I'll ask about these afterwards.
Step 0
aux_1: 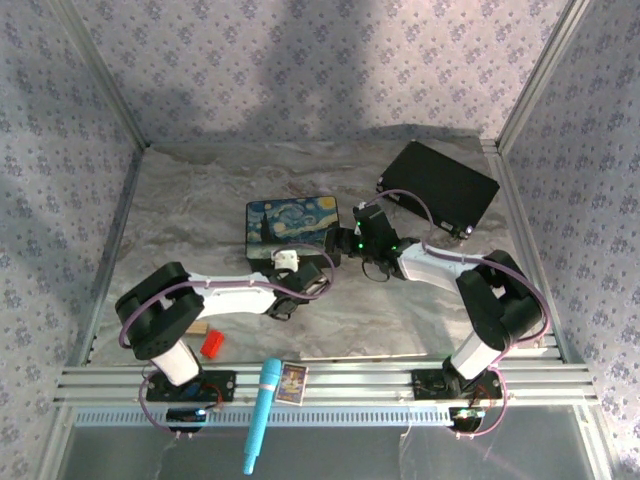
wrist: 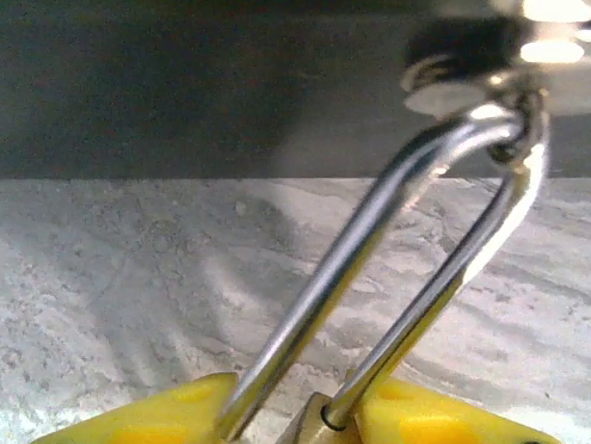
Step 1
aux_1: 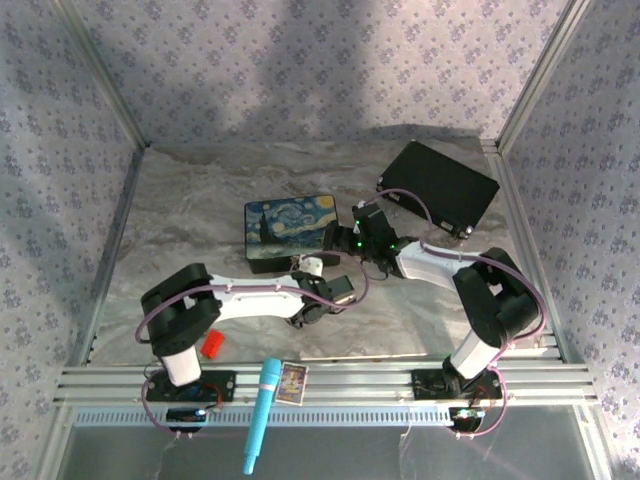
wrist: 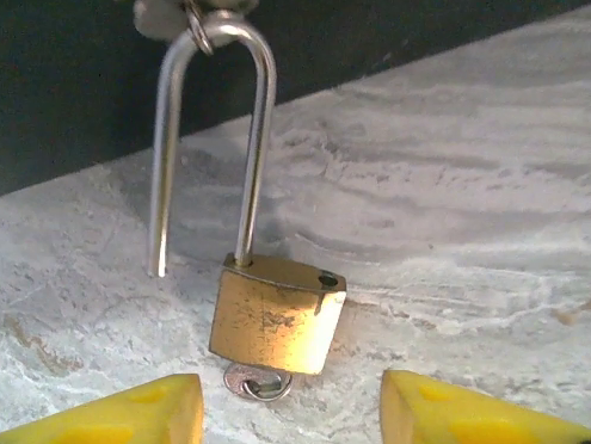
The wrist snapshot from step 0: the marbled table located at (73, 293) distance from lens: 0.102 m.
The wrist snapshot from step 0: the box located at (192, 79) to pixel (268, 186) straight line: 0.050 m.
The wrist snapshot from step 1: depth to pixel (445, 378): 0.117 m.
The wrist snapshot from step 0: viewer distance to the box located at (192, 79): 0.057 m.
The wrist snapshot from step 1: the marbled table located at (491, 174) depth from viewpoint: 0.119 m.
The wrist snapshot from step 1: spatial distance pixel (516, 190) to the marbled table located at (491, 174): 0.007 m.
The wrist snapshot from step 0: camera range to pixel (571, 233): 0.104 m.
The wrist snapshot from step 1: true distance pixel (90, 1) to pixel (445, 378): 0.111 m.
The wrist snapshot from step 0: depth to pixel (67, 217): 0.105 m.
